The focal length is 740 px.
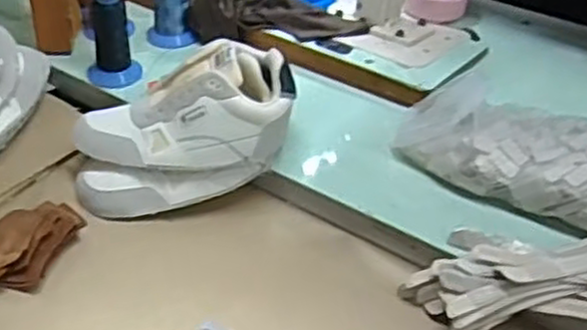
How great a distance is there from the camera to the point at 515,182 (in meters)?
0.76

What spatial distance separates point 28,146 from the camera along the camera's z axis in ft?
2.77

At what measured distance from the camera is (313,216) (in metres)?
0.77

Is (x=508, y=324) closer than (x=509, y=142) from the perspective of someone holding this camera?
Yes

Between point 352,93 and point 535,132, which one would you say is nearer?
point 535,132

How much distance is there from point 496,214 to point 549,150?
8.2 cm

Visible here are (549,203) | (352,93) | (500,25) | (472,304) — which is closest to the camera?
(472,304)

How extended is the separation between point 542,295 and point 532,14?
52.3 cm

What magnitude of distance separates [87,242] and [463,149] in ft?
1.30

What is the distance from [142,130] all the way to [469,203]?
34.5 cm

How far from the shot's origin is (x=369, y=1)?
1.01 metres

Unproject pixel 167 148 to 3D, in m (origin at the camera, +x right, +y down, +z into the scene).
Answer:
(-0.131, -0.018, 0.769)

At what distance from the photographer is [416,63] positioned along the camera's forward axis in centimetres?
95.6

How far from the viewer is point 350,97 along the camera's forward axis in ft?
3.08

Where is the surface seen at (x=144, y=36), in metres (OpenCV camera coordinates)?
(-0.206, -0.176, 1.016)

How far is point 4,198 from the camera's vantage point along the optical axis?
0.79 metres

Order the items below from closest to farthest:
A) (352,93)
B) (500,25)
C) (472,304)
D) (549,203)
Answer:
(472,304) → (549,203) → (352,93) → (500,25)

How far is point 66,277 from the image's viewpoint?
699mm

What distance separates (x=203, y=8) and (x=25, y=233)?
408 millimetres

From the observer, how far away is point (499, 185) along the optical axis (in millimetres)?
764

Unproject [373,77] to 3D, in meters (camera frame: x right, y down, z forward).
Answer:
(0.094, -0.105, 0.928)

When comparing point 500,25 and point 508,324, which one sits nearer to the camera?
point 508,324

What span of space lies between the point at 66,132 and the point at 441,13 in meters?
0.55
